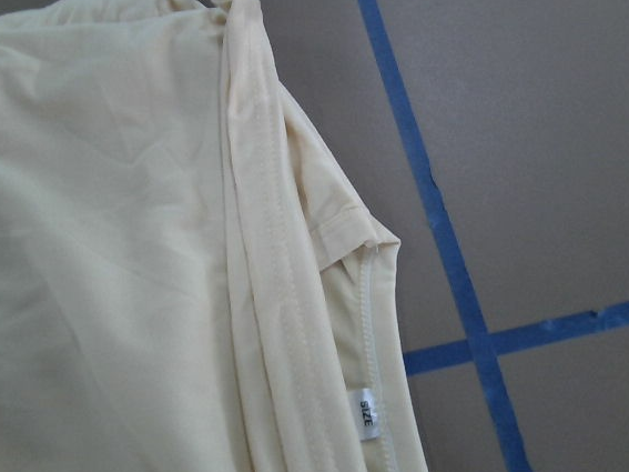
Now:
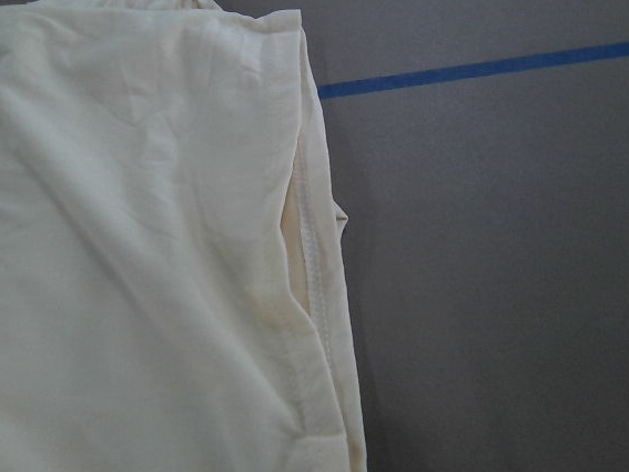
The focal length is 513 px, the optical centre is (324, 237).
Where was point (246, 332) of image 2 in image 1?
out of view
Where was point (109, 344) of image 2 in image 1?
out of view
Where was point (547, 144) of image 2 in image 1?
out of view
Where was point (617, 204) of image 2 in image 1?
out of view
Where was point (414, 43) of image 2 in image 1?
out of view
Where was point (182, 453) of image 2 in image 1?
out of view
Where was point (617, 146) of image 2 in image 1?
out of view
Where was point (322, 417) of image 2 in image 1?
out of view
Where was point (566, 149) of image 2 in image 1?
out of view
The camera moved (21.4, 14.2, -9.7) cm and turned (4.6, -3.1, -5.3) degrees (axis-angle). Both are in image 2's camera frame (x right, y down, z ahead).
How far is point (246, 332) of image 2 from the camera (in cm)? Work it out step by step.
Match in image 1: out of view, so can't triangulate
Depth ≈ 24.6 cm
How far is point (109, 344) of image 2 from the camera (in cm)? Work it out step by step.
Match in image 1: out of view, so can't triangulate
Depth ≈ 24.7 cm
